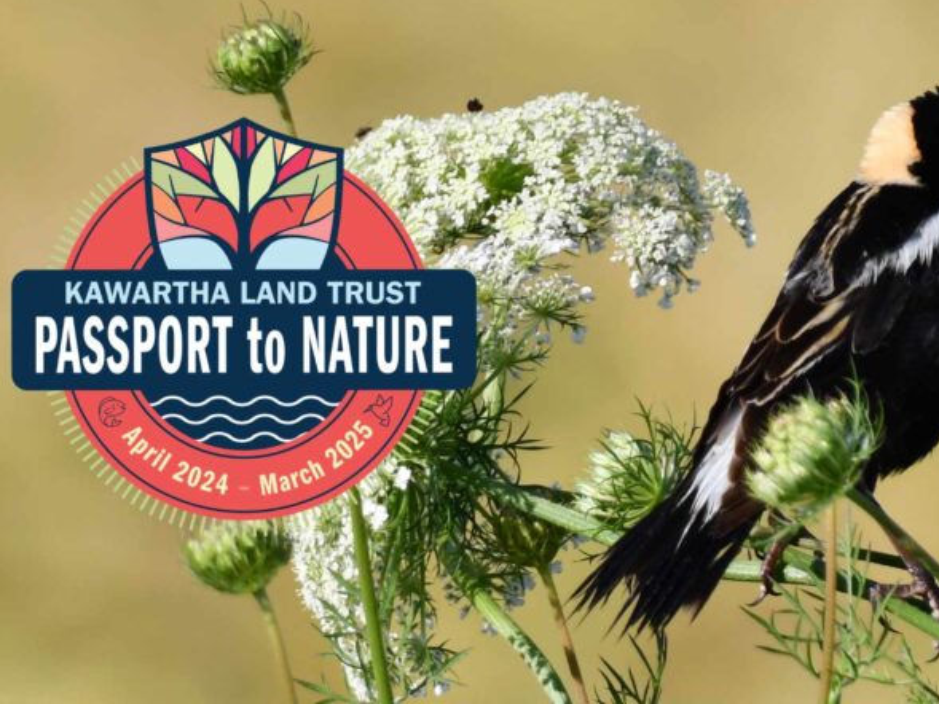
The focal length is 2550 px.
<question>Length of the white flower cluster near [549, 199] (longest side)? Report lengths in millimetres. Format: JSON</question>
<answer>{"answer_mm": 94}</answer>
<question>Depth to the white flower cluster near [549, 199], please. Report lengths in millimetres. Format: JSON</question>
<answer>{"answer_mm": 578}</answer>
